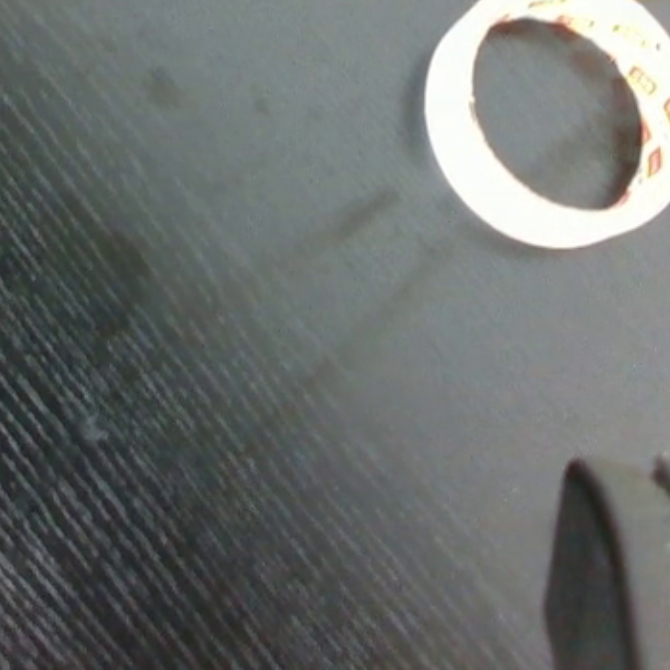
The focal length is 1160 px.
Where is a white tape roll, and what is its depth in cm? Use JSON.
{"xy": [578, 2], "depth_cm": 42.0}
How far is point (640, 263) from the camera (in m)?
0.420
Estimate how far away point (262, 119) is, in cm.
39.6
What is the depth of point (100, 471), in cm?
36.0
